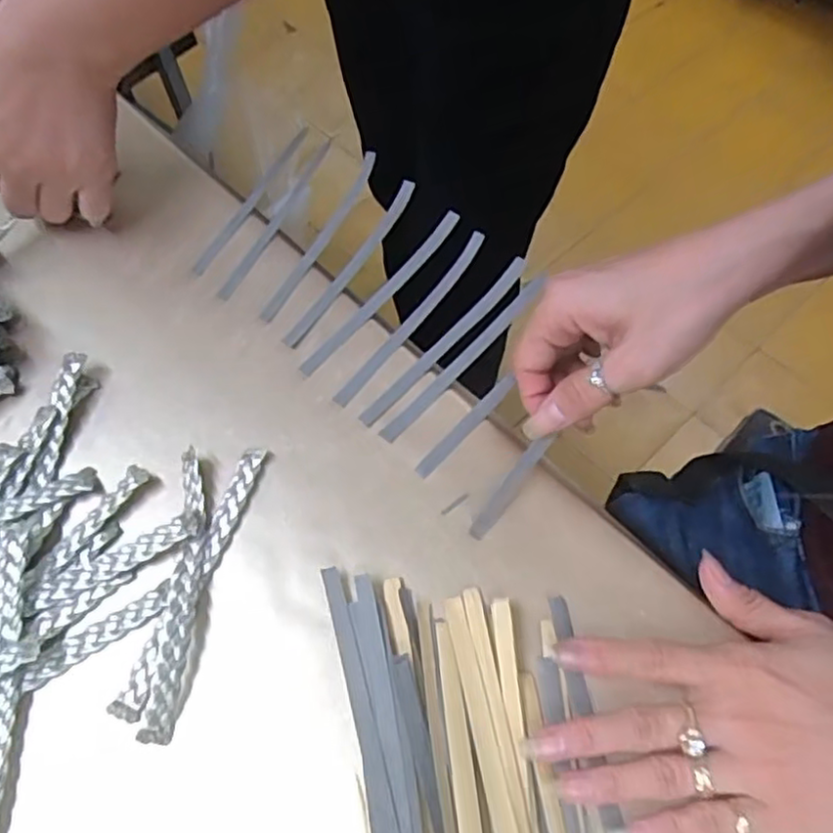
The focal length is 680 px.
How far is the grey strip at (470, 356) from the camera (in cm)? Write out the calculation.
Edge pixels: (543, 280), (385, 439)
True span ≈ 12.2 cm
Apparent span = √((543 − 385)² + (439 − 280)²) = 224 px
Distance = focal length × true span / apparent span = 680 × 12.2 / 224 = 37.0 cm
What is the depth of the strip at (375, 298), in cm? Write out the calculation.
Edge pixels: (458, 215), (304, 373)
True span ≈ 12.8 cm
Apparent span = √((458 − 304)² + (373 − 215)²) = 221 px
Distance = focal length × true span / apparent span = 680 × 12.8 / 221 = 39.4 cm
